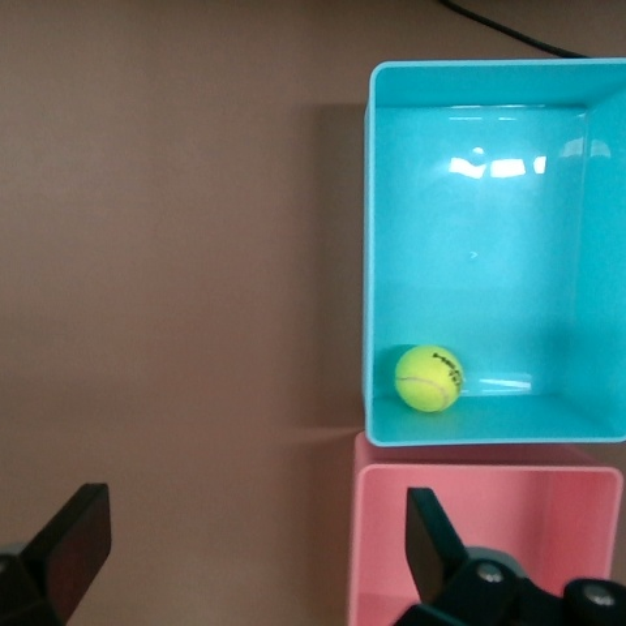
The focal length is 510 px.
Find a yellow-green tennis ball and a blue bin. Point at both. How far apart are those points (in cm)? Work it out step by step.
Yellow-green tennis ball: pixel (429, 372), depth ≈ 47.9 cm
Blue bin: pixel (514, 172), depth ≈ 49.7 cm
Difference across the image ≈ 21.5 cm
Depth difference = 49.7 − 47.9 = 1.8 cm
Total distance = √(difference across the image² + depth difference²) = √(21.5² + 1.8²) = 21.6 cm
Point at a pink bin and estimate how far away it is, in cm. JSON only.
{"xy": [536, 502], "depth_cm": 55.3}
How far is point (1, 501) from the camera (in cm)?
54.5
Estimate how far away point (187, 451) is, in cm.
53.8
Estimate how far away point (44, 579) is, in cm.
11.3
